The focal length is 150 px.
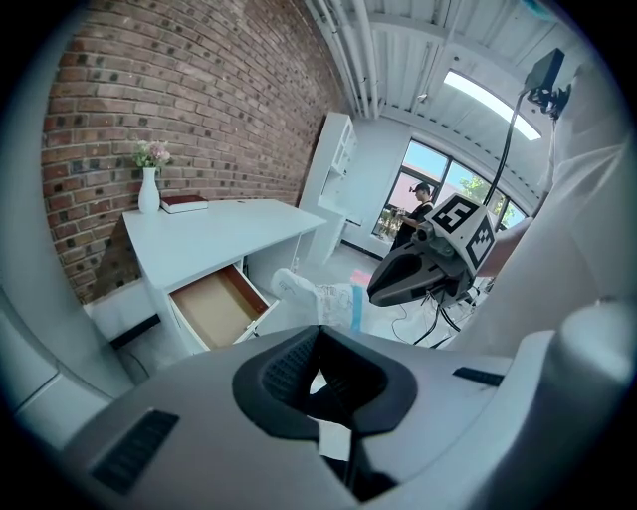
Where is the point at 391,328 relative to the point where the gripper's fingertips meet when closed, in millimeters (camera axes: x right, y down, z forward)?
(819, 787, 1389)

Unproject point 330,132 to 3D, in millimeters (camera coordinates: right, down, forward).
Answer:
(164, -1565, 1638)

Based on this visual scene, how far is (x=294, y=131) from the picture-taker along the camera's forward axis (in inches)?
52.26

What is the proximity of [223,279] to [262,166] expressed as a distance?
107.4 cm

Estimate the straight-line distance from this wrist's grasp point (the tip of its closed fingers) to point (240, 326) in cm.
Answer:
64.2

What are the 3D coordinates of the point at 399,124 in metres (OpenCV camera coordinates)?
(1.709, -2.732, 2.346)

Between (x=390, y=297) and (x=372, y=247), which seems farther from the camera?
(x=372, y=247)

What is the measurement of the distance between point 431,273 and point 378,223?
10.980 ft

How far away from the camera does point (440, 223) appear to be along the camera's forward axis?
172mm

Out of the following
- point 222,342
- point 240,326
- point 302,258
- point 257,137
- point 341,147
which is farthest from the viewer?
point 341,147

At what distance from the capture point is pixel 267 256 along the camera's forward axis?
128.0cm

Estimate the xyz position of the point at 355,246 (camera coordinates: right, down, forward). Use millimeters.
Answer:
(860, -167, 3382)

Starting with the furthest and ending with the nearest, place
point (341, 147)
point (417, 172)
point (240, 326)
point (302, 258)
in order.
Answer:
point (417, 172)
point (341, 147)
point (302, 258)
point (240, 326)

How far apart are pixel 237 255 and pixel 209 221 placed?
0.321 metres

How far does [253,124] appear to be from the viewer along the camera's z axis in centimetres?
87.8

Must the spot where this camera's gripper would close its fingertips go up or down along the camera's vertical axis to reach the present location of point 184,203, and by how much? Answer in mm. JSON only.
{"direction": "up", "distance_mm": 311}

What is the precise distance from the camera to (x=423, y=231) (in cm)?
19.5

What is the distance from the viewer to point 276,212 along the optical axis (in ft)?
3.619

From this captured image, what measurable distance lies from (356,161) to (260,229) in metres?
2.949

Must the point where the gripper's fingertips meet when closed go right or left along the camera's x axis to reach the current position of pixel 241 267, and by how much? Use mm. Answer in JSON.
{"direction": "left", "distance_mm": 354}

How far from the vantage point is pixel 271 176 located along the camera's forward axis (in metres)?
1.387

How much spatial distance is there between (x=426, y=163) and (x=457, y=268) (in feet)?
13.115

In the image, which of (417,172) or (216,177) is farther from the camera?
(417,172)

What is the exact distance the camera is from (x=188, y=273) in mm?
341

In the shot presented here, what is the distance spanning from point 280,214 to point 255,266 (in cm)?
59.2

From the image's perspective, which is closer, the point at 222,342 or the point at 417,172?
the point at 222,342

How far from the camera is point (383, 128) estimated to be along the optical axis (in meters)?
2.474
